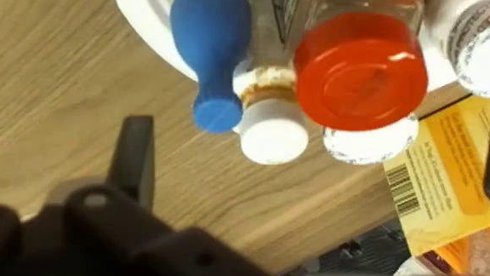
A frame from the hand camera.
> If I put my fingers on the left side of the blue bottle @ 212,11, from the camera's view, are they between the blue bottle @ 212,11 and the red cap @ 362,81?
no
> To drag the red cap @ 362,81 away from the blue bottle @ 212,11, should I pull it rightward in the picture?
yes
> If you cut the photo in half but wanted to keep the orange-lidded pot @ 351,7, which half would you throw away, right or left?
left
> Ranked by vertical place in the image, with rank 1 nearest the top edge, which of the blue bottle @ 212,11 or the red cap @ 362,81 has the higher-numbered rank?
the red cap
